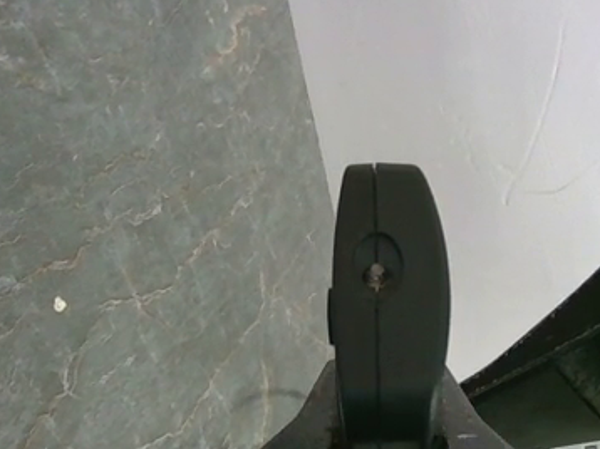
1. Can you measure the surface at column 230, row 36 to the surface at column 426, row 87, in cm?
roughly 26.2 centimeters
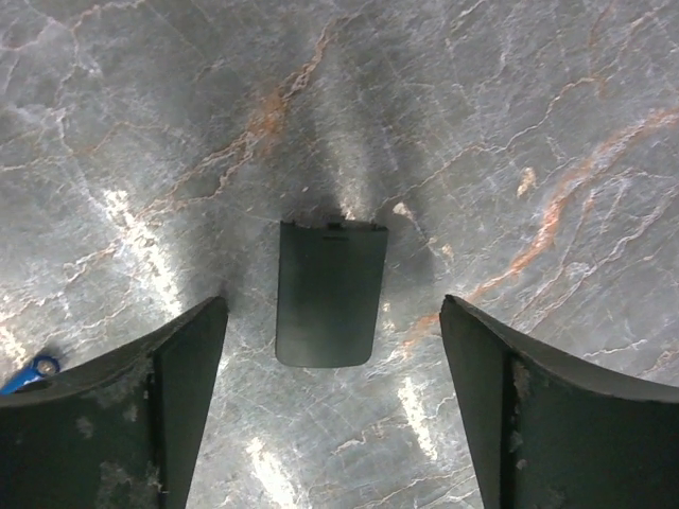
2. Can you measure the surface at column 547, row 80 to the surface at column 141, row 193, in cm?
roughly 14.3 centimeters
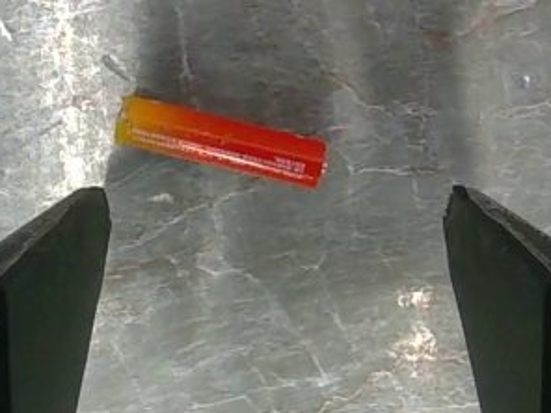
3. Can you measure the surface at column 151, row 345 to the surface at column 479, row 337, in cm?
roughly 7.6 centimeters
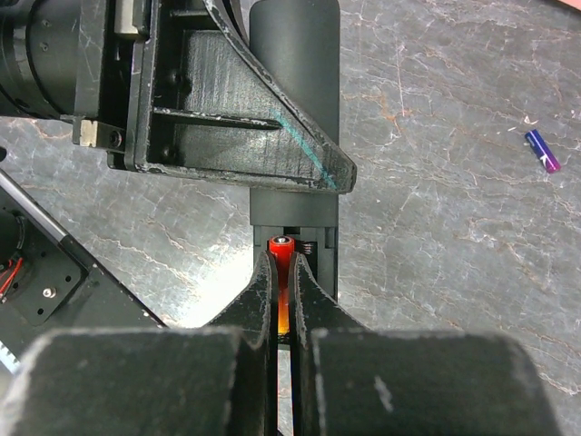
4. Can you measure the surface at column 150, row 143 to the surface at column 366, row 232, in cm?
roughly 24.0 centimeters
